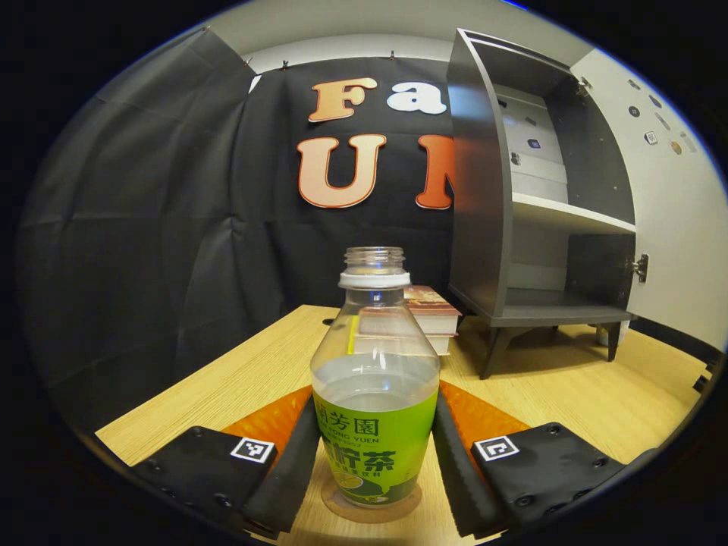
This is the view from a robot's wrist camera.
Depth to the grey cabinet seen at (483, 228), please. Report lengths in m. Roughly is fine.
0.38
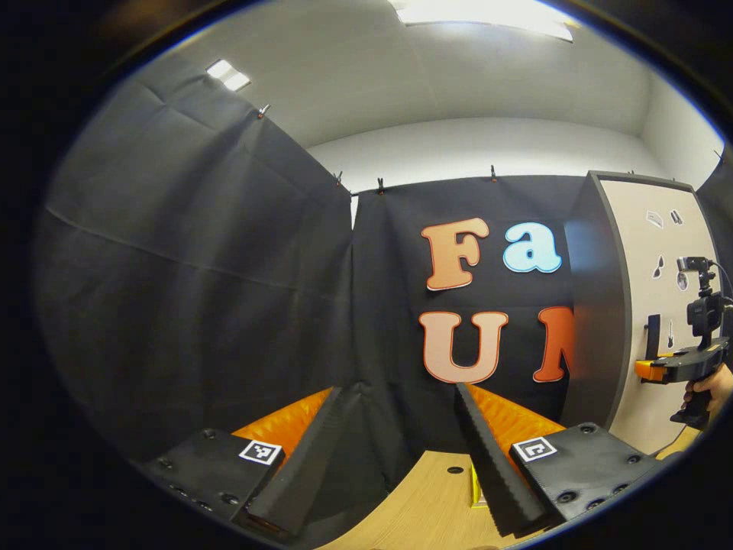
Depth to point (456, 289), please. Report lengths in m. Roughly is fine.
0.85
